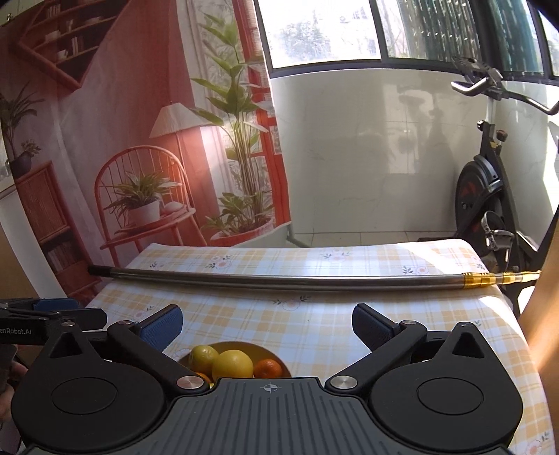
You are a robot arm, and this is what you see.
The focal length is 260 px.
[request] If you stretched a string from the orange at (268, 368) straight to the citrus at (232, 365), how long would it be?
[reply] In the real scene, the orange at (268, 368) and the citrus at (232, 365) are separated by 4.8 cm, point to point.
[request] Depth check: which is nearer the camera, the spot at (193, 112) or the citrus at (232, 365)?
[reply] Looking at the spot at (193, 112) and the citrus at (232, 365), what sits nearer the lens is the citrus at (232, 365).
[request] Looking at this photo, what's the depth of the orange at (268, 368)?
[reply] Relative to the camera, the orange at (268, 368) sits at a depth of 31.8 cm.
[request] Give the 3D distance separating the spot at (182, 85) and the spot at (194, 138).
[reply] Straight-line distance, the spot at (182, 85) to the spot at (194, 138): 24.9 cm.
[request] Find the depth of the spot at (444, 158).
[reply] The spot at (444, 158) is at a depth of 118.7 cm.
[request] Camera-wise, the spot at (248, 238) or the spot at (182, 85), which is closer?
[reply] Checking the spot at (248, 238) against the spot at (182, 85), the one with less depth is the spot at (182, 85).
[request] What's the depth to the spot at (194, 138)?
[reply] Relative to the camera, the spot at (194, 138) sits at a depth of 103.2 cm.
